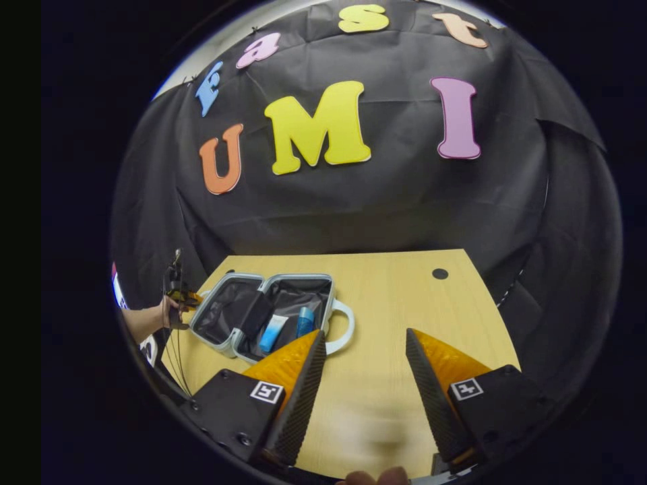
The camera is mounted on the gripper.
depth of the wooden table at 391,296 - 62.1 centimeters.
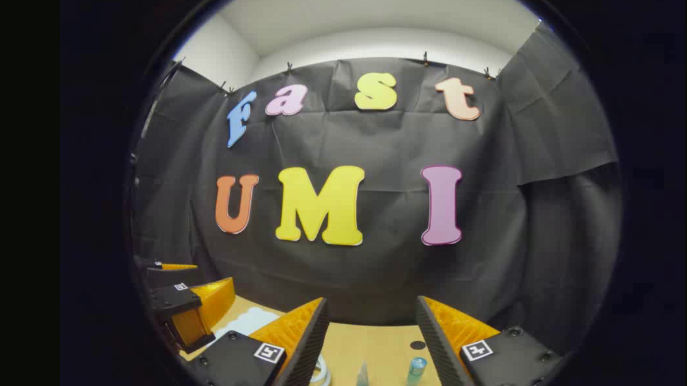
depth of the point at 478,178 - 67.6 centimeters.
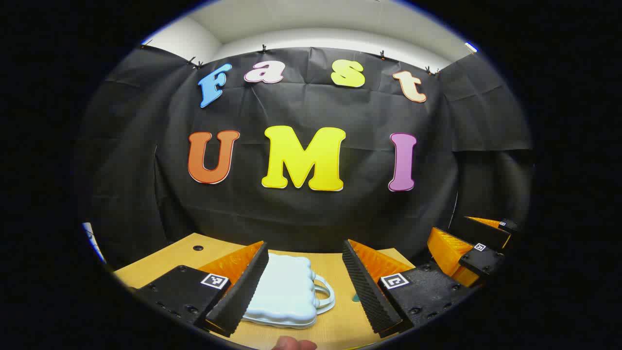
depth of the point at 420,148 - 57.8 centimeters.
